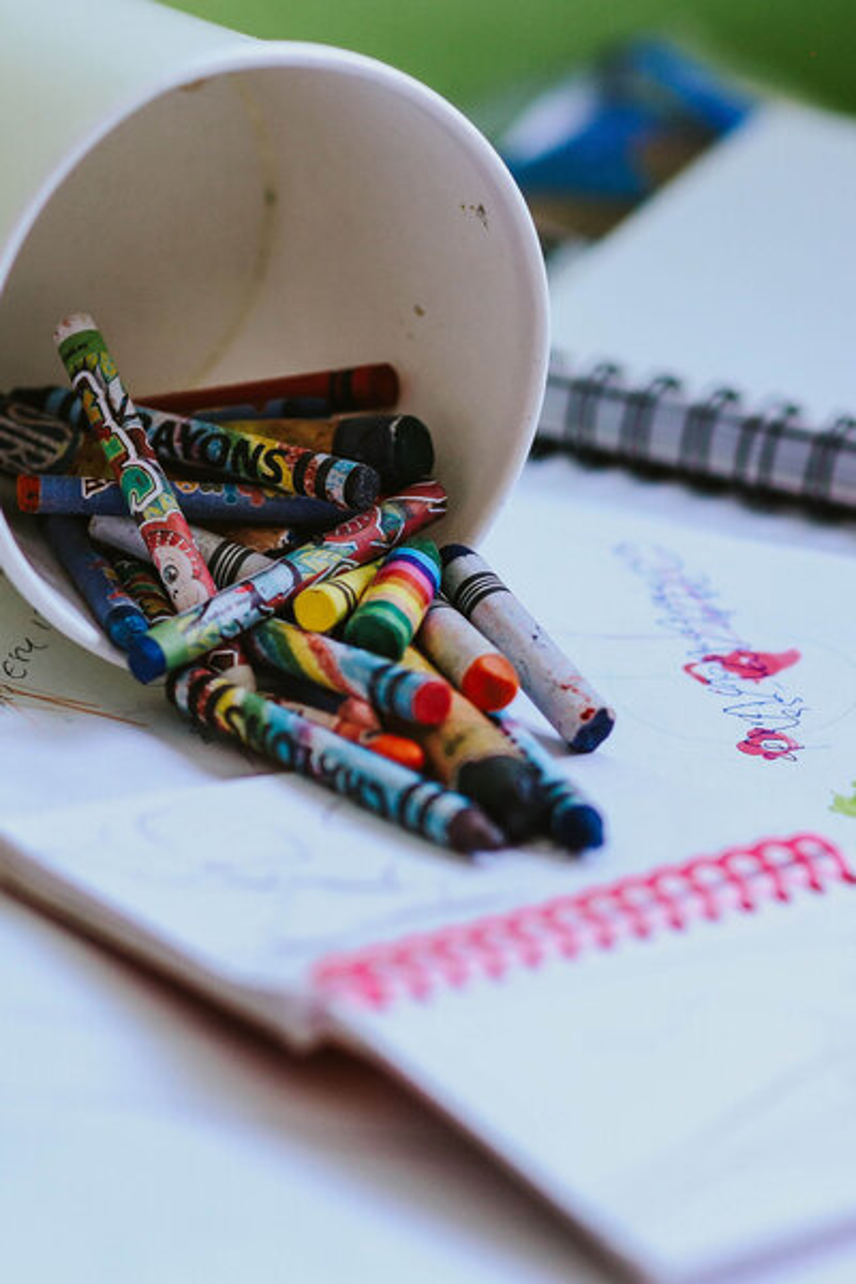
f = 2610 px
Question: How far back from the lens is the red crayon seen at [313, 386] in millimetres?
Answer: 624 mm

Question: How far back from the lens is pixel [690, 358] in millimetres?
Answer: 787 mm

Question: How far from the camera would you say the yellow crayon seen at [332, 600] is in millimetres?
Answer: 547 mm

Question: Pixel [180, 452] is how far from the camera in millimetres?
Answer: 592 mm

